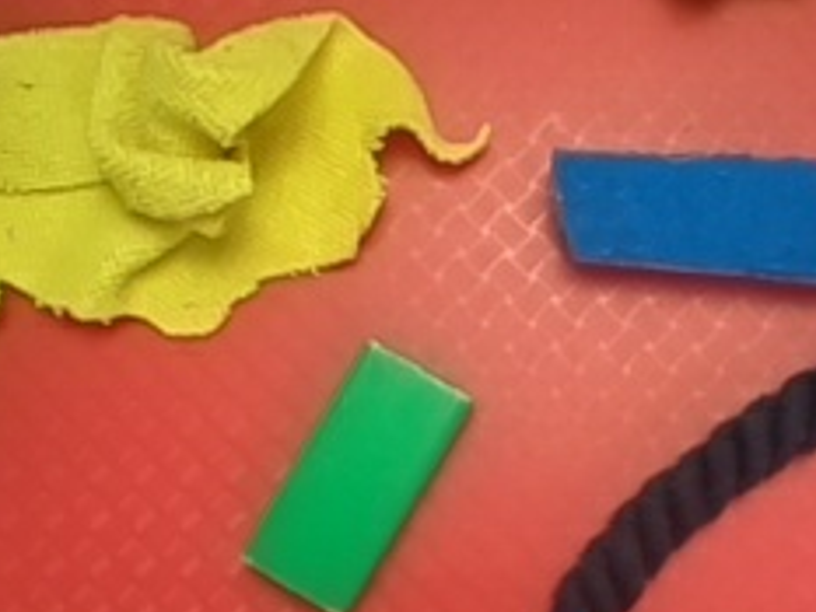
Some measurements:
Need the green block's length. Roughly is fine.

0.06 m.

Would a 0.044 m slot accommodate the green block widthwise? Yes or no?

Yes.

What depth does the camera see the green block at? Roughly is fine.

0.27 m.

